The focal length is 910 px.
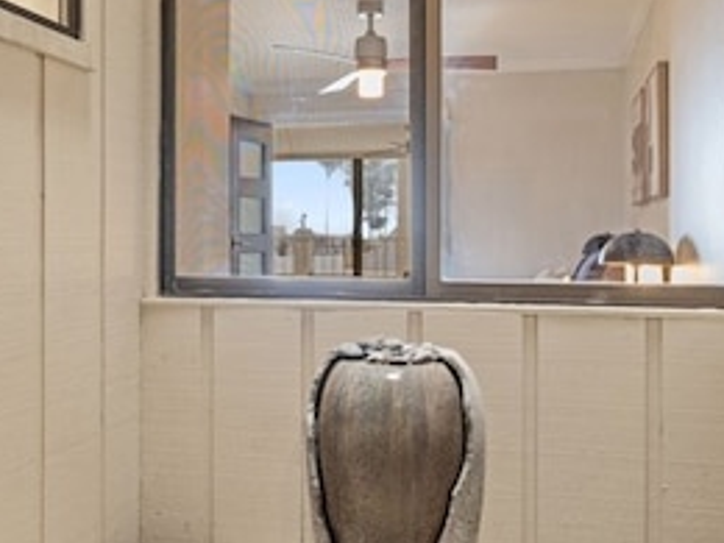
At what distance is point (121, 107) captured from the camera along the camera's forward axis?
237 cm

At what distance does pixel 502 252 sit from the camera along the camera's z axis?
2444mm

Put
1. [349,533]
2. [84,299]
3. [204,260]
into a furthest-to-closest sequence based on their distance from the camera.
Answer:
[204,260] > [84,299] > [349,533]

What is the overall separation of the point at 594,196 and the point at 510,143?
10.2 inches

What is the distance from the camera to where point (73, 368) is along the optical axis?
2154 millimetres

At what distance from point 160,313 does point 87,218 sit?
0.40 m

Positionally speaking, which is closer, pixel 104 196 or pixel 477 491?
pixel 477 491

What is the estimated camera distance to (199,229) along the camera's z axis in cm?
262

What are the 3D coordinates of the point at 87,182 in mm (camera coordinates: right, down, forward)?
(-678, -220, 2199)

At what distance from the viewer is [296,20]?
2665 mm

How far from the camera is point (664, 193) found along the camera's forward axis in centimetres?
244

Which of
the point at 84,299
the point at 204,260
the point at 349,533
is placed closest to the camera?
the point at 349,533

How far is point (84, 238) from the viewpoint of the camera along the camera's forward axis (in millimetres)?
2193

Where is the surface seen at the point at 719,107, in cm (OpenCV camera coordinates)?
(91, -42, 242)

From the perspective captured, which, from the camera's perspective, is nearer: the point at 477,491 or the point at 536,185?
the point at 477,491

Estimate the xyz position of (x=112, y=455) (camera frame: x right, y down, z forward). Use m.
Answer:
(-0.66, 0.48, 2.35)

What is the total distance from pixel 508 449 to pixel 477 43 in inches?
42.8

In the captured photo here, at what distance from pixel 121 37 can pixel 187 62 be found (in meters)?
0.27

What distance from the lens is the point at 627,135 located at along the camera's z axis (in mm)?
2524

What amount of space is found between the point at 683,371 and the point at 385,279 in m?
0.77

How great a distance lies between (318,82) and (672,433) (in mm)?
1303

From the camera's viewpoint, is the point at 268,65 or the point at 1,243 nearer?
the point at 1,243

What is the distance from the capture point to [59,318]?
6.83ft
